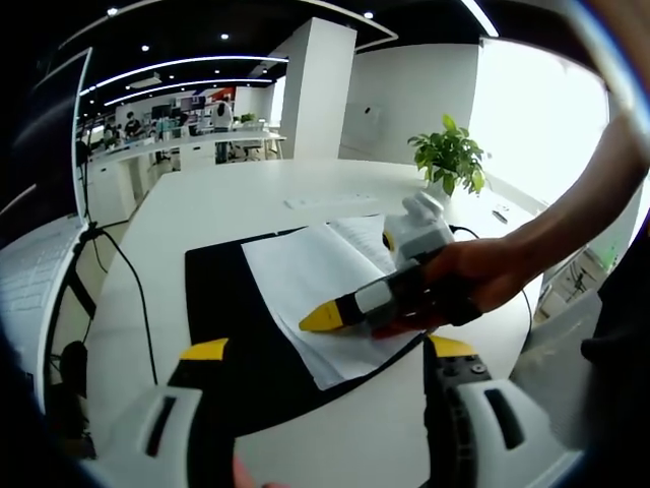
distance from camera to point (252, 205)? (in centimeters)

~52 centimeters

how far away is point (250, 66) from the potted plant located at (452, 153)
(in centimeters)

~690 centimeters

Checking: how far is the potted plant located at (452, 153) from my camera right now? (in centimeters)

~74 centimeters

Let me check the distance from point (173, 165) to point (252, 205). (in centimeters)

~496 centimeters

